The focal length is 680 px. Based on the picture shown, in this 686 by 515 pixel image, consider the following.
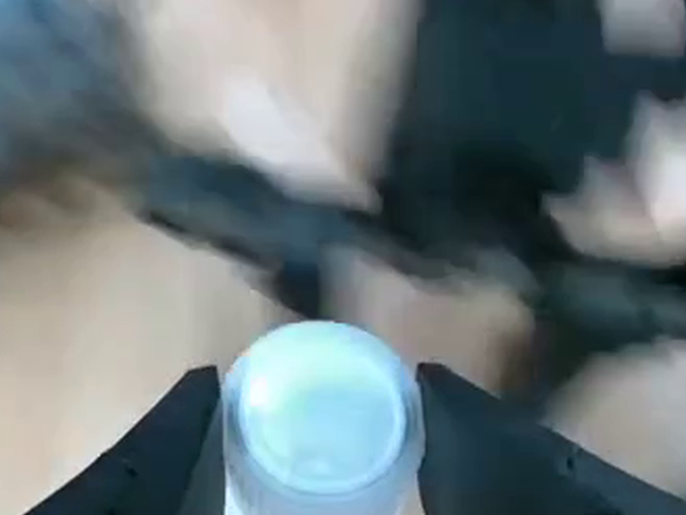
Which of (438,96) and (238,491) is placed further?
(438,96)

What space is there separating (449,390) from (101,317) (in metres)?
0.19

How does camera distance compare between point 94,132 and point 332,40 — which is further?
point 332,40

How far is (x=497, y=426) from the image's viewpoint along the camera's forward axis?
84mm

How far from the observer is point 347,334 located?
0.340ft

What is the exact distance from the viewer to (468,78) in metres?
0.16

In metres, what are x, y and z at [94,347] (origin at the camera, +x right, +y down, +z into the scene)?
(-0.092, 0.033, 0.241)

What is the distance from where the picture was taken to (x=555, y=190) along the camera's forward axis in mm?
174

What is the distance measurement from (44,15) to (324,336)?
6.88 inches

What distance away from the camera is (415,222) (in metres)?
0.18

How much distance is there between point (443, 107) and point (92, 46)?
0.14 metres

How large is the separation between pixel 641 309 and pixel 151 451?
13.0 centimetres

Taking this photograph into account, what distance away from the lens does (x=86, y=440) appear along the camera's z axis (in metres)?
0.22

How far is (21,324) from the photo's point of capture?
0.24m

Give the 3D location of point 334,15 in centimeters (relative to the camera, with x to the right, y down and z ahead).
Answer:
(-0.5, -12.0, 34.0)

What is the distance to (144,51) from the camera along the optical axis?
12.81 inches

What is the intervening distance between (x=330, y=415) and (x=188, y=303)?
16.7 cm

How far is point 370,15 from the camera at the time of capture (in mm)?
340

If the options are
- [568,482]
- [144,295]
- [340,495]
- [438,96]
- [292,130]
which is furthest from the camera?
[292,130]

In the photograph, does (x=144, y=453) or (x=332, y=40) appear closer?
(x=144, y=453)

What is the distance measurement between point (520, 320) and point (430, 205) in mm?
94

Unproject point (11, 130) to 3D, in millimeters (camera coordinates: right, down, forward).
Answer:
(-124, -48, 239)

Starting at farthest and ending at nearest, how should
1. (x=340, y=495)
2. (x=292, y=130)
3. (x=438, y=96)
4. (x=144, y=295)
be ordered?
1. (x=292, y=130)
2. (x=144, y=295)
3. (x=438, y=96)
4. (x=340, y=495)
